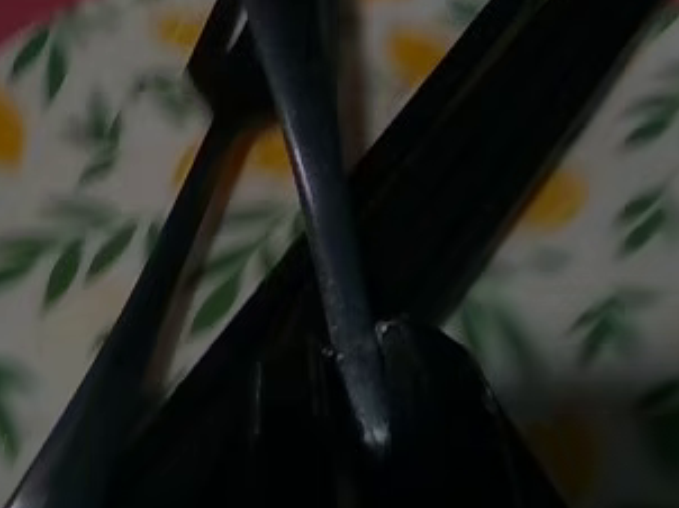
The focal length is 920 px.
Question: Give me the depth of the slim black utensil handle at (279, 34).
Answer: About 5.6 inches

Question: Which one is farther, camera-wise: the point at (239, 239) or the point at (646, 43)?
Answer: The point at (646, 43)

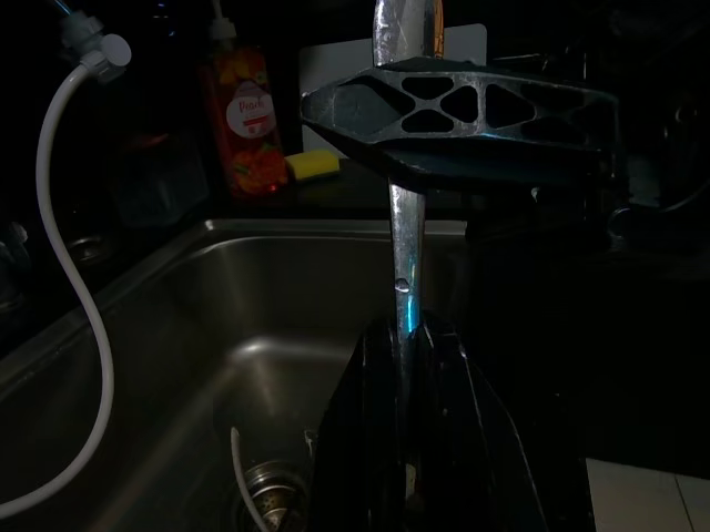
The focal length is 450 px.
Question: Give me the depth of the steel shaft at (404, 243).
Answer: About 3.9 inches

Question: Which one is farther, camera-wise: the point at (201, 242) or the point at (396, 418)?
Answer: The point at (201, 242)

